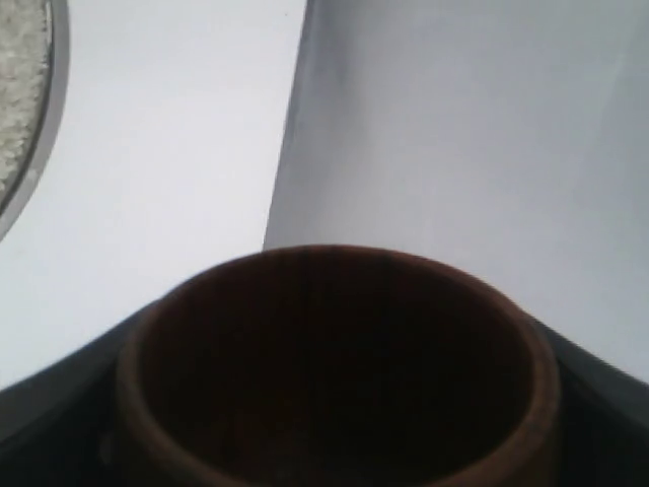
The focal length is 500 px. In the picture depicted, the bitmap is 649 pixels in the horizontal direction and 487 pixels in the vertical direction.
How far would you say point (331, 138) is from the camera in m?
0.454

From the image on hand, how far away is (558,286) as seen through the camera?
0.366 meters

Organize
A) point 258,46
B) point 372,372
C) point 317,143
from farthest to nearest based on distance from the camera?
point 317,143
point 258,46
point 372,372

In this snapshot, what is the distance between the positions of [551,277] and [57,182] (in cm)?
32.6

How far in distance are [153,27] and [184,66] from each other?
30 millimetres

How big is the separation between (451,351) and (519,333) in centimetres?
2.0

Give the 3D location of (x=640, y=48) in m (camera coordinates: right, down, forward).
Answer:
(0.197, -0.110, 0.314)

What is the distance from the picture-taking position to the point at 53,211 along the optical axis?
0.250 metres

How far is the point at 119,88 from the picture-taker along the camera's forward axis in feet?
0.848

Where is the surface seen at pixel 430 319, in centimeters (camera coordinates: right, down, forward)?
(2.3, 2.1, 10.9)

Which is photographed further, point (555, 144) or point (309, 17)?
point (309, 17)

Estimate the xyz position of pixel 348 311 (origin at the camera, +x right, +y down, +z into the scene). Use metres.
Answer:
(0.006, 0.020, 0.117)

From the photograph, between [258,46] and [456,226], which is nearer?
[258,46]

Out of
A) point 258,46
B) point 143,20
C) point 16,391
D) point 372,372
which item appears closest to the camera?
point 16,391

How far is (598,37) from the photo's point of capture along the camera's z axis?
324mm

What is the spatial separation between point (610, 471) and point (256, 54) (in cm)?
32.1

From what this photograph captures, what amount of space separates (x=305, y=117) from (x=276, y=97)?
88 mm

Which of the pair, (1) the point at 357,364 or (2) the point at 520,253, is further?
(2) the point at 520,253

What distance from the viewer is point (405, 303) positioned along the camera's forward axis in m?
0.112

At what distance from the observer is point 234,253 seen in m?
0.406

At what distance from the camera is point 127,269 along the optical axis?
1.013 feet

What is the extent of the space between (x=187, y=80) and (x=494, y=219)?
0.795 feet

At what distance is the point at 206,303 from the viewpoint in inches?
4.16
